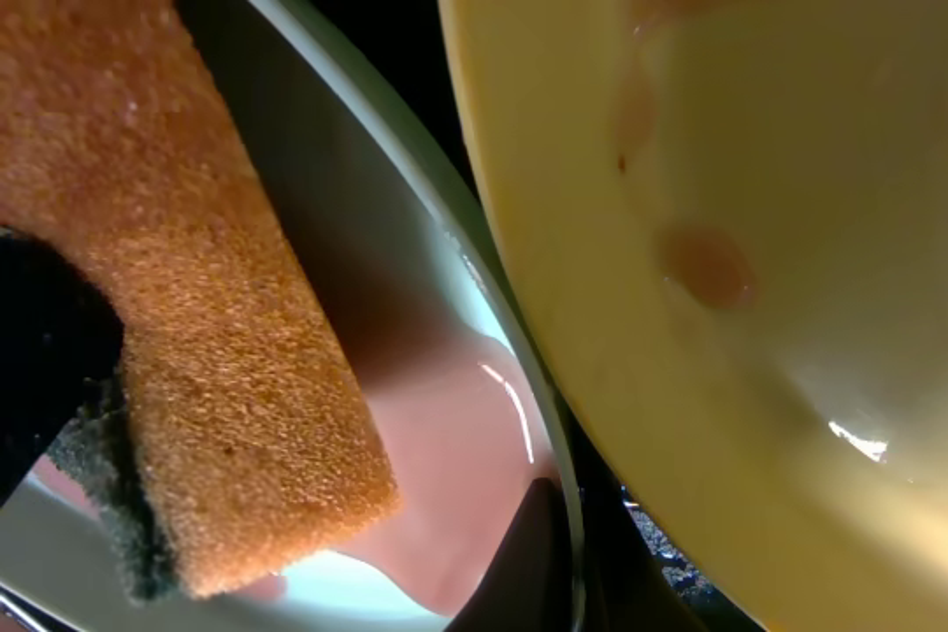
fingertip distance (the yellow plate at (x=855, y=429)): 0.05 m
